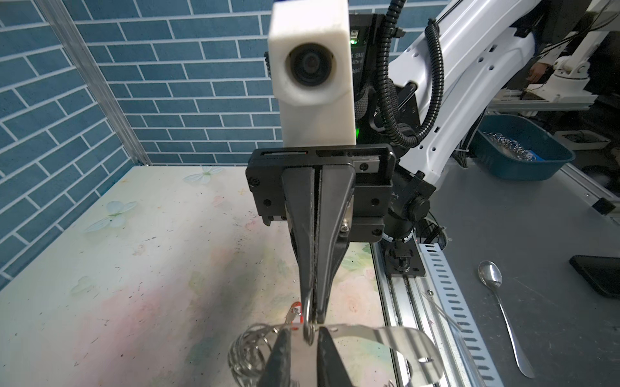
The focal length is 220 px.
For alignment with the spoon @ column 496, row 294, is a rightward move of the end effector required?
Yes.
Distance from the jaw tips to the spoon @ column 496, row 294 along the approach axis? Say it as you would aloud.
Eight inches.
